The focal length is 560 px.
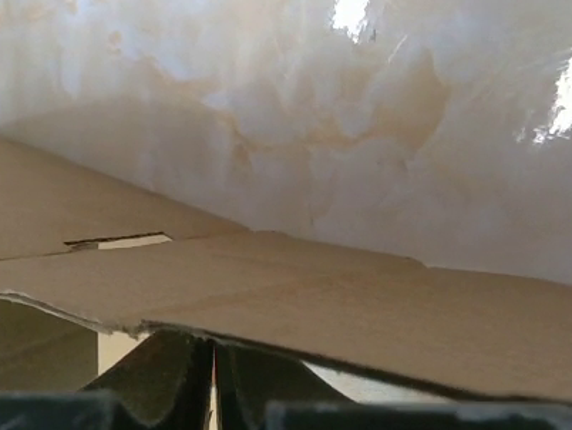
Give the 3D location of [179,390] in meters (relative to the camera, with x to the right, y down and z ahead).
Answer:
(-0.015, 0.024, 0.076)

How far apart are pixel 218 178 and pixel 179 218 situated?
0.71 inches

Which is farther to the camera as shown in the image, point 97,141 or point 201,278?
point 97,141

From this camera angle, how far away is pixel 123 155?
0.632ft

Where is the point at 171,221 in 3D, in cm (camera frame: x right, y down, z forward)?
(-3.2, 0.2, 15.3)

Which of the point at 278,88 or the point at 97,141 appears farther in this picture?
the point at 97,141

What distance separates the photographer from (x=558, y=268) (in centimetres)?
11.6

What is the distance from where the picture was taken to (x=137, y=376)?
81 millimetres

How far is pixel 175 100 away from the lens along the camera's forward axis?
0.561ft

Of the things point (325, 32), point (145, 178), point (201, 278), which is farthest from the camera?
point (145, 178)

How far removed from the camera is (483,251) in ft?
0.408

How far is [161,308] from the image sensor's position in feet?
0.277

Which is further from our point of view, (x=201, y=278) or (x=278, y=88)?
(x=278, y=88)

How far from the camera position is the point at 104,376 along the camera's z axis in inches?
3.19

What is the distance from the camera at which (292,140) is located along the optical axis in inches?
5.83

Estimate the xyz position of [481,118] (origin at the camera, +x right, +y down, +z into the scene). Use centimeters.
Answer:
(4.0, -2.0, 11.9)

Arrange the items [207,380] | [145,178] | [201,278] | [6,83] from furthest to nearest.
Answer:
[6,83], [145,178], [201,278], [207,380]

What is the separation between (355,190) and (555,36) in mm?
53

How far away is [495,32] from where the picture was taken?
11.3cm

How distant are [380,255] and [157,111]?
87 mm

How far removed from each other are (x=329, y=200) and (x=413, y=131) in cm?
2.9
